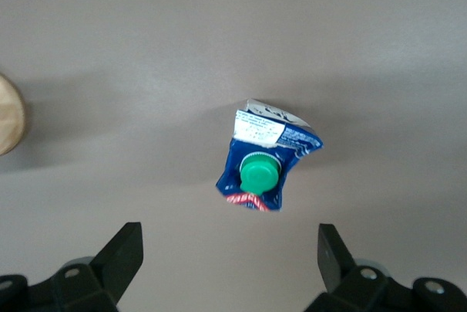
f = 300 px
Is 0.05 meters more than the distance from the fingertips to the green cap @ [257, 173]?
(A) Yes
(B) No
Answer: B
